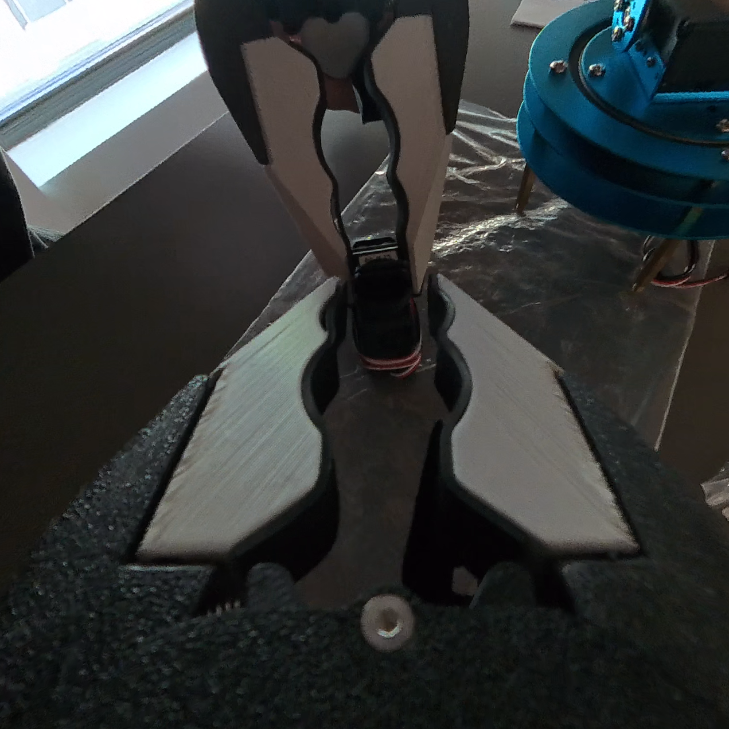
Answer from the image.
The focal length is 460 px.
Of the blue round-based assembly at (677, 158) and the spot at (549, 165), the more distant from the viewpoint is the spot at (549, 165).
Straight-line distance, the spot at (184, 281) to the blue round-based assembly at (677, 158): 8.4 in.
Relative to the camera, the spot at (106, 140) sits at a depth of 59.6 in.
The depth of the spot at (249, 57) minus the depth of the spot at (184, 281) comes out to -3.1 in.
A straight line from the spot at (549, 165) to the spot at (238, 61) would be 4.8 in long.
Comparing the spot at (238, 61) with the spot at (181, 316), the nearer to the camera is the spot at (238, 61).
